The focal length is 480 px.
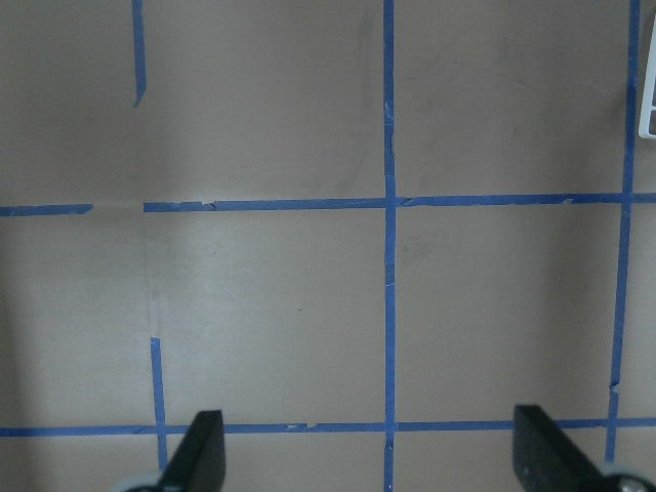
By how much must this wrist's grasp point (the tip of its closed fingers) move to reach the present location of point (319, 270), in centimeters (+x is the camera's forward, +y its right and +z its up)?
(33.1, -2.3, 3.3)

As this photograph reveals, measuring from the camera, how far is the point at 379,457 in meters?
0.516

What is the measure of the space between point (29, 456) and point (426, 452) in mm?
435

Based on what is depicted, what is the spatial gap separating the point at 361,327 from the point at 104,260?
0.902 feet

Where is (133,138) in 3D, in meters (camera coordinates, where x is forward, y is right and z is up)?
(0.476, -0.196, 0.107)

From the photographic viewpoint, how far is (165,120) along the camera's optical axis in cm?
47.3

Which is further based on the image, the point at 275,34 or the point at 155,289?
the point at 155,289

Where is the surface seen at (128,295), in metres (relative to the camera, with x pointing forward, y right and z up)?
(0.496, -0.210, -0.052)

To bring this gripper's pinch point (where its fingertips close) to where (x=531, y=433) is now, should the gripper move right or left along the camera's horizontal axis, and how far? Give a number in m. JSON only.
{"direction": "right", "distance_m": 0.044}

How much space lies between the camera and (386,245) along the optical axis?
1.600 feet

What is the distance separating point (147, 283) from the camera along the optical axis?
1.622 ft

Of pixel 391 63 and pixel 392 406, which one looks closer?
pixel 391 63

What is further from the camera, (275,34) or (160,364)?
(160,364)

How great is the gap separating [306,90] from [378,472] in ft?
1.341

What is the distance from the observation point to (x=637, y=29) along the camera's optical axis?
459mm

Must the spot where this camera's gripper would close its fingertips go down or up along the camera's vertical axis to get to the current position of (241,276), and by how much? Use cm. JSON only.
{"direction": "up", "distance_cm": 2.6}

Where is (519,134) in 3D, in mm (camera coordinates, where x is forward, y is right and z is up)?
(473, 187, 110)

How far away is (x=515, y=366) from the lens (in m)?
0.503

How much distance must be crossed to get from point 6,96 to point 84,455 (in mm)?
385

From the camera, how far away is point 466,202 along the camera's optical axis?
482 mm

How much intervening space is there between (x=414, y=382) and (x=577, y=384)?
173 mm

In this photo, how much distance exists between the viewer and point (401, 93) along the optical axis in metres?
0.469

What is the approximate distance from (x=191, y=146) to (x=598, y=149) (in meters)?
0.406

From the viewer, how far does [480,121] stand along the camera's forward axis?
18.56 inches

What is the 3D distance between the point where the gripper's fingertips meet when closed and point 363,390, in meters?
0.360
